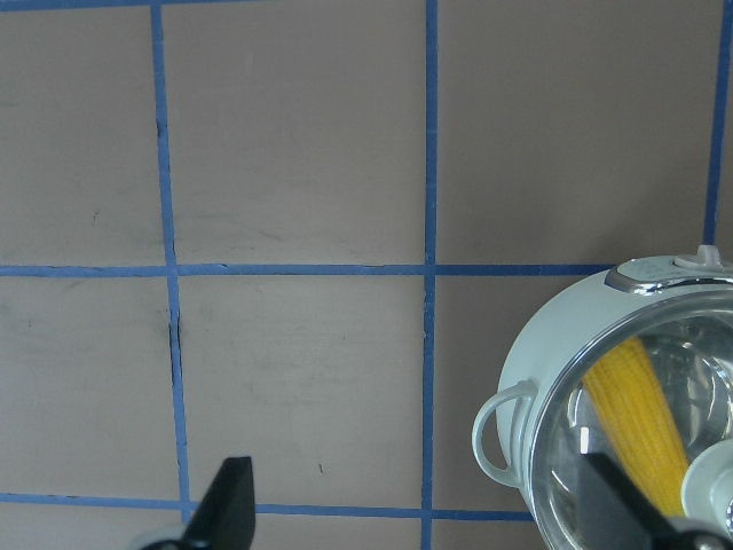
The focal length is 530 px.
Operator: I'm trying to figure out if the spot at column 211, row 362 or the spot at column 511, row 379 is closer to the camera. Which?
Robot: The spot at column 511, row 379
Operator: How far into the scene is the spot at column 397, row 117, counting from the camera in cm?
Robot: 45.7cm
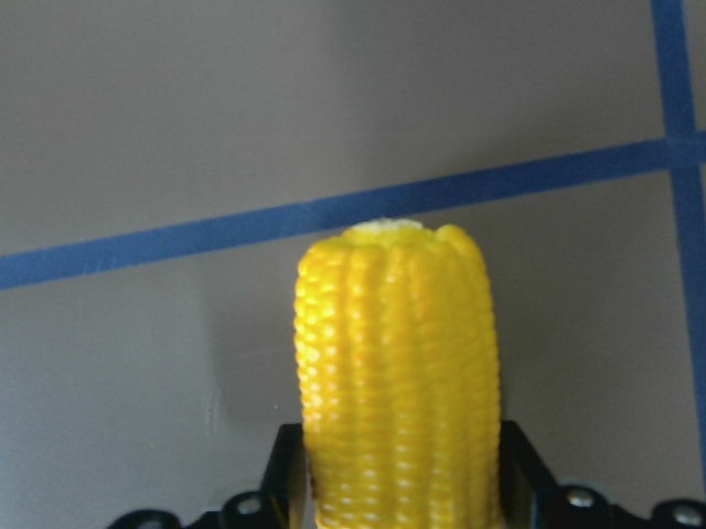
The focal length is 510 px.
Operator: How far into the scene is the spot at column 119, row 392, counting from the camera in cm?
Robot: 15.5cm
